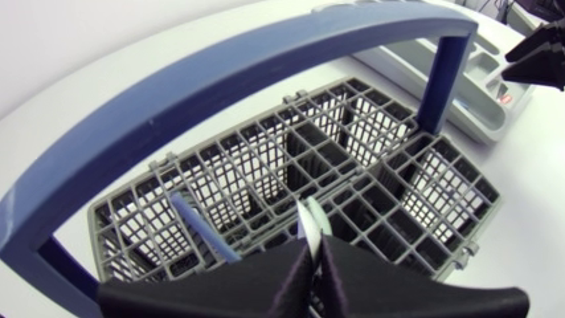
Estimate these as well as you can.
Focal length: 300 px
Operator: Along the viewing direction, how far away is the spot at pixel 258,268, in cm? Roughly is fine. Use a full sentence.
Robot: Seen from the camera, the spot at pixel 258,268 lies at a depth of 7 centimeters.
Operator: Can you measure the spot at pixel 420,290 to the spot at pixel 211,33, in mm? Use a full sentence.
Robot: The 3D distance between the spot at pixel 420,290 and the spot at pixel 211,33 comes to 771 millimeters.
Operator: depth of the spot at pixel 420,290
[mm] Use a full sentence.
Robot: Relative to the camera, the spot at pixel 420,290 sits at a depth of 48 millimeters.
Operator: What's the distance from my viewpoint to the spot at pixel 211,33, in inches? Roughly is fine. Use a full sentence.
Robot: From where the picture was taken, the spot at pixel 211,33 is about 28 inches away.
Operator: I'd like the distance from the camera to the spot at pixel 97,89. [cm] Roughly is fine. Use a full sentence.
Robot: The distance from the camera to the spot at pixel 97,89 is 63 centimeters.
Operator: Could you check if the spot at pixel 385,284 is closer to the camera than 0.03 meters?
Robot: no
